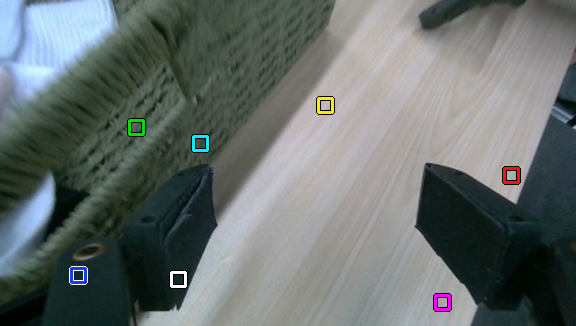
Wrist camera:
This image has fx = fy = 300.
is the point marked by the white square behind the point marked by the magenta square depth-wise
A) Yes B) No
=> B) No
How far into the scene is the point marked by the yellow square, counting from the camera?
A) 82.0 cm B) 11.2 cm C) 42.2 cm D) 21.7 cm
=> D) 21.7 cm
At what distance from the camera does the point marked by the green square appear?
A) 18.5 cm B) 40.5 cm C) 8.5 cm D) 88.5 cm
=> A) 18.5 cm
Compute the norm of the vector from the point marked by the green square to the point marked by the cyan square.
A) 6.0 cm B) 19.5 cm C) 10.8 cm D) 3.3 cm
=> A) 6.0 cm
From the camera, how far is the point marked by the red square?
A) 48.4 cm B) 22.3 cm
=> B) 22.3 cm
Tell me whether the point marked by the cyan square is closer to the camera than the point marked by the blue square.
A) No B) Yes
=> A) No
